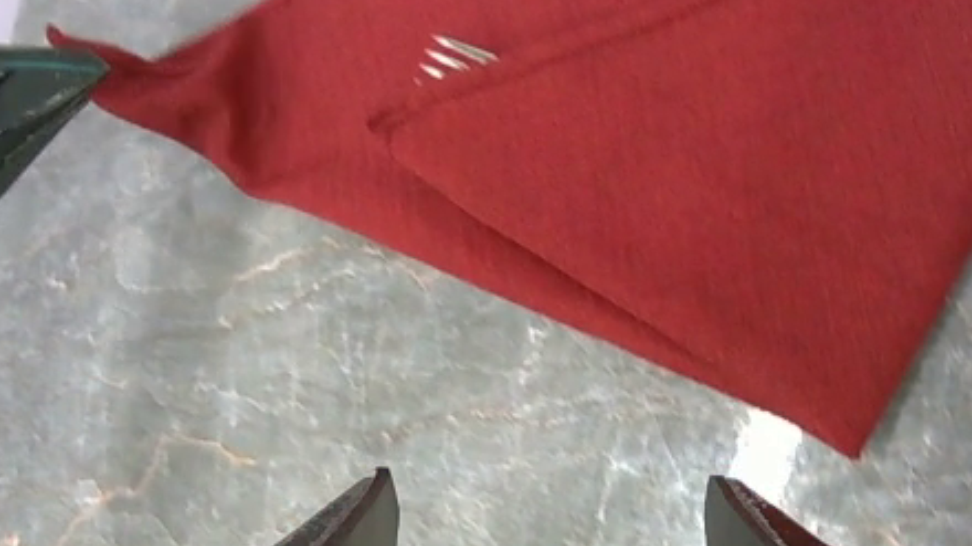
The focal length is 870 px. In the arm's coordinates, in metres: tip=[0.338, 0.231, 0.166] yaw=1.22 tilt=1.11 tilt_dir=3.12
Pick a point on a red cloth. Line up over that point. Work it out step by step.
Red cloth: at (734, 153)
Spot straight below the gripper: (807, 501)
Gap right in the image ≈ -0.016 m
Gap up in the image ≈ 0.117 m
Image right, in the arm's axes = (cos(yaw), sin(yaw)) = (cos(1.22), sin(1.22)) = (0.344, 0.939)
Image up, in the arm's axes = (-sin(yaw), cos(yaw)) = (-0.939, 0.344)
Move = gap right × image right + gap up × image up = -0.016 × (0.344, 0.939) + 0.117 × (-0.939, 0.344) = (-0.115, 0.025) m
Target = tip + move = (0.338, 0.231) + (-0.115, 0.025) = (0.223, 0.256) m
Length of the move = √((-0.115)² + 0.025²) = 0.118 m
Lined up already (within 0.02 m)? 0.118 ≥ 0.02, so no
